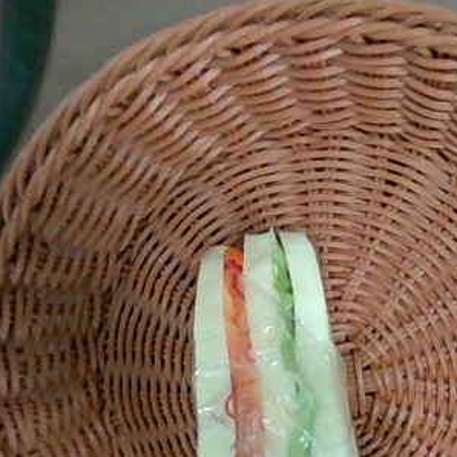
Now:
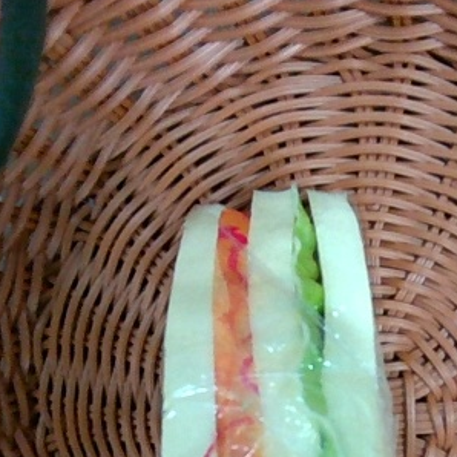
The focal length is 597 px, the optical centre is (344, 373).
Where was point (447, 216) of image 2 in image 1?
[371, 239]
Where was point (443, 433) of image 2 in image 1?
[384, 390]
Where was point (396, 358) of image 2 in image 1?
[347, 340]
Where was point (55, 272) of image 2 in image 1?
[109, 300]
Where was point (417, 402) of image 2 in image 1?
[364, 370]
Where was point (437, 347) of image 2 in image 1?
[374, 330]
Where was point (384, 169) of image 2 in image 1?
[325, 211]
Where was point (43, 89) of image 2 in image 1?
[96, 183]
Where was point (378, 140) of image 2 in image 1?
[320, 191]
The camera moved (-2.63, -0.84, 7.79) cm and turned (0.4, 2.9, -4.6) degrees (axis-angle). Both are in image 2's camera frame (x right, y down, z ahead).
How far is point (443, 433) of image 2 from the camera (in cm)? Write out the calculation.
Same point in image 1: (384, 390)
Lens distortion: small
Corrected for the turn = (384, 390) rotated by (-0.4, -2.9, 4.6) degrees = (352, 396)
Parallax in x = 352 - 443 = -91 px
Pixels from centre = 352 - 344 = 8 px
Depth = (focal length * move right - pixels from centre * move ahead) / parallax = (597 * (-2.63) - 8 * 7.79) / (-91) = (-1570.11 - 62.32) / (-91) = -1632.43 / (-91) = 17.9 cm
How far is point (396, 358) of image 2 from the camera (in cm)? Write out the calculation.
Same point in image 1: (347, 340)
Lens distortion: small
Corrected for the turn = (347, 340) rotated by (-0.4, -2.9, 4.6) degrees = (319, 343)
Parallax in x = 319 - 396 = -77 px
Pixels from centre = 319 - 344 = -25 px
Depth = (focal length * move right - pixels from centre * move ahead) / parallax = (597 * (-2.63) - (-25) * 7.79) / (-77) = (-1570.11 - (-194.75)) / (-77) = -1375.36 / (-77) = 17.9 cm
